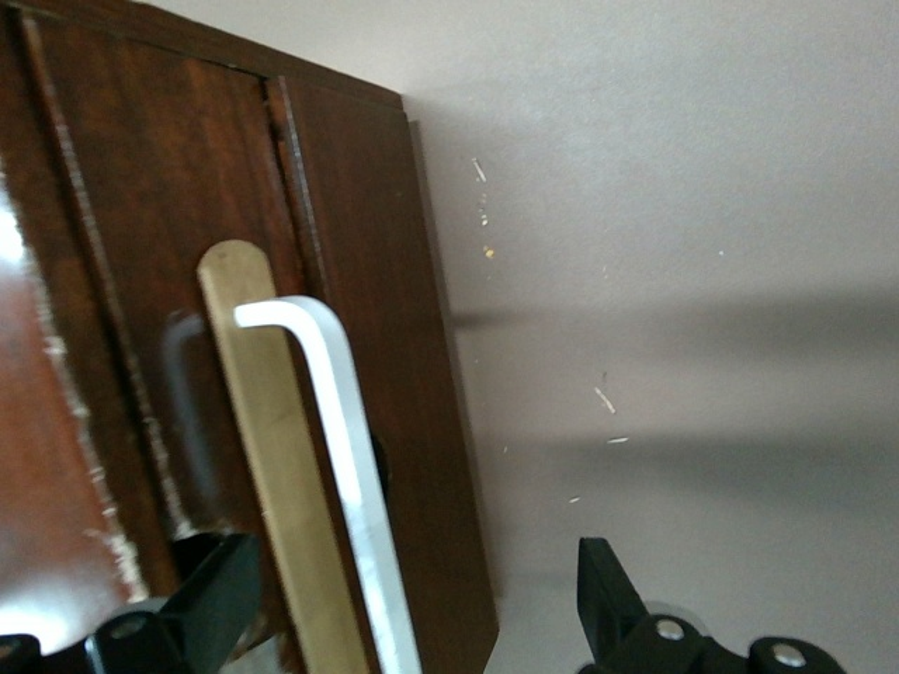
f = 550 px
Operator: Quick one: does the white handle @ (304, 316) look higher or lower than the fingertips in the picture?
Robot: Higher.
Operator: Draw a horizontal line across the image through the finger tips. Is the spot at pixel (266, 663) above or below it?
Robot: Below.
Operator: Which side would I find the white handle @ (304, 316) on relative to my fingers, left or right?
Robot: Left.
